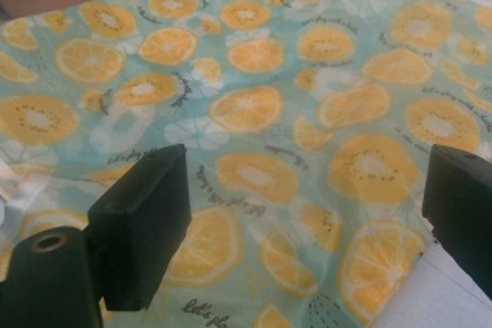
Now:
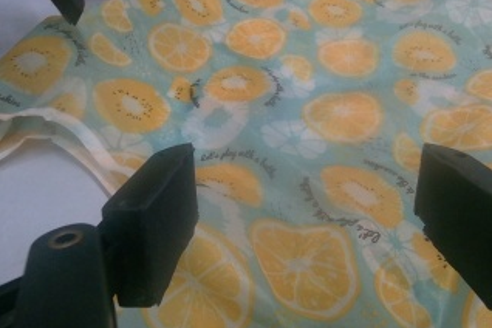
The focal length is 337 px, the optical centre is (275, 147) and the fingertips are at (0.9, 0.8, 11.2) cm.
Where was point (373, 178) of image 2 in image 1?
[272, 161]
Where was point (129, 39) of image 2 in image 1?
[34, 56]
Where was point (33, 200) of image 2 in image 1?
out of view
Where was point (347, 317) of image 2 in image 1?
[223, 282]
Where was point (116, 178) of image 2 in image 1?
[15, 189]
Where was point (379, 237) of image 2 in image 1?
[265, 211]
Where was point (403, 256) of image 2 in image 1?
[287, 225]
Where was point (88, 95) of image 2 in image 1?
out of view
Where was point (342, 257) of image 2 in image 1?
[226, 232]
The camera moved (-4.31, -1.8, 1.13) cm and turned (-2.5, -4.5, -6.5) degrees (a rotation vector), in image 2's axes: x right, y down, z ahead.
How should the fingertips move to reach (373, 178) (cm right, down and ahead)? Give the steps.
Match in image 1: (272, 161)
Lens distortion: small
With the camera's turn undone = (272, 161) rotated by (2.5, 4.5, 6.5) degrees = (298, 147)
Shift in x = 298 - 373 = -75 px
Pixels from centre = 298 - 275 = 23 px
Depth = (focal length * move right - pixels from centre * move ahead) / shift = (337 * (-4.31) - 23 * 1.13) / (-75) = (-1452.47 - 25.99) / (-75) = -1478.46 / (-75) = 19.7 cm
Right of the camera = (x - centre x) * depth / focal length = (373 - 275) * 19.7 / 337 = 5.7 cm
Down from the camera = (y - centre y) * depth / focal length = (178 - 147) * 19.7 / 337 = 1.8 cm
Offset = (right, down, depth) - fingertips = (5.7, 1.8, 19.7) - (0.9, 0.8, 11.2) = (4.8, 1.0, 8.5) cm
Between the fingers? no
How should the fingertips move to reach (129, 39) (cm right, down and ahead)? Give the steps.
Match in image 1: (34, 56)
Lens distortion: small
With the camera's turn undone = (34, 56) rotated by (2.5, 4.5, 6.5) degrees = (81, 21)
Shift in x = 81 - 129 = -48 px
Pixels from centre = 81 - 275 = -194 px
Depth = (focal length * move right - pixels from centre * move ahead) / shift = (337 * (-4.31) - (-194) * 1.13) / (-48) = (-1452.47 - (-219.22)) / (-48) = -1233.25 / (-48) = 25.7 cm
Right of the camera = (x - centre x) * depth / focal length = (129 - 275) * 25.7 / 337 = -11.1 cm
Down from the camera = (y - centre y) * depth / focal length = (39 - 147) * 25.7 / 337 = -8.2 cm
Offset = (right, down, depth) - fingertips = (-11.1, -8.2, 25.7) - (0.9, 0.8, 11.2) = (-12.0, -9.0, 14.5) cm
Between the fingers? no
